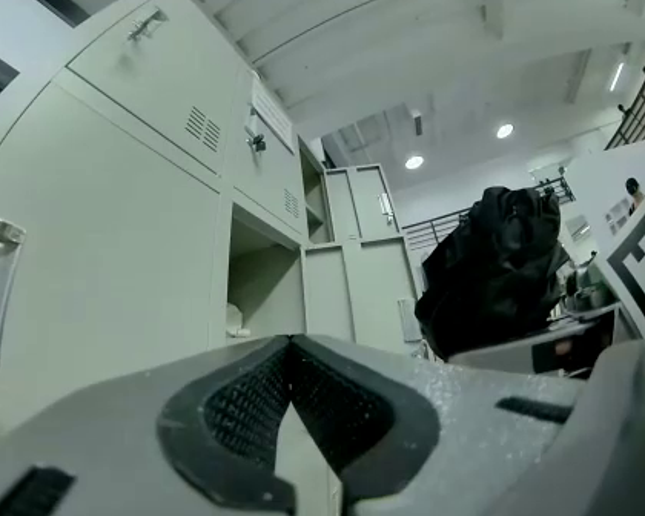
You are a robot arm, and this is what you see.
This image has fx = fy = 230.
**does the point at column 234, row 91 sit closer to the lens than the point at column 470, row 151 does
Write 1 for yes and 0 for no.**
1

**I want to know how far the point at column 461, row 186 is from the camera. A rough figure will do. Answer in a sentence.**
The camera's distance to the point at column 461, row 186 comes out to 577 cm.

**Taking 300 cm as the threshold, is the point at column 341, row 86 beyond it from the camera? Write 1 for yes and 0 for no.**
0

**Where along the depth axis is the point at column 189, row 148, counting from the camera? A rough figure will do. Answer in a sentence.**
The point at column 189, row 148 is at a depth of 28 cm.

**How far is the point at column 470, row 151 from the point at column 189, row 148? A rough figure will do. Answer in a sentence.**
Taking depth into account, the point at column 470, row 151 and the point at column 189, row 148 are 677 cm apart.

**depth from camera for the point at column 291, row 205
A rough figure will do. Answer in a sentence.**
The camera's distance to the point at column 291, row 205 comes out to 57 cm.

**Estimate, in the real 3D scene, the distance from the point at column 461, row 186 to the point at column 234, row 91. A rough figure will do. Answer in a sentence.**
The segment joining the point at column 461, row 186 and the point at column 234, row 91 has a length of 683 cm.

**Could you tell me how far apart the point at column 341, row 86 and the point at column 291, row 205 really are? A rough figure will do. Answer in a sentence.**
As the crow flies, the point at column 341, row 86 to the point at column 291, row 205 is 158 cm.

